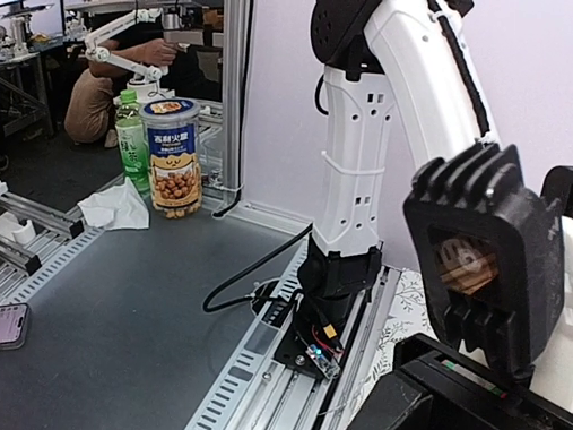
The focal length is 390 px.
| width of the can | 8.1cm |
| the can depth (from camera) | 56.3cm |
